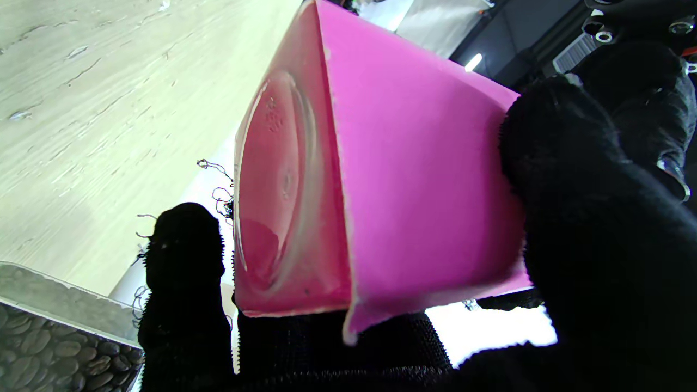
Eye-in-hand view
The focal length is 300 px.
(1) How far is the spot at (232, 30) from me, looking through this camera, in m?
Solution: 0.391 meters or so.
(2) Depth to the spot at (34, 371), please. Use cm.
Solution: It's 13.3 centimeters away.
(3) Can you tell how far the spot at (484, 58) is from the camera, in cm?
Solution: Roughly 311.1 centimeters.
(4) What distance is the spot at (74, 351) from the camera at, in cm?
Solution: Roughly 14.4 centimeters.
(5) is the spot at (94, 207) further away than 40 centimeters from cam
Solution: nope
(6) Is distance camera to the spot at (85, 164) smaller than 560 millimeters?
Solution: yep
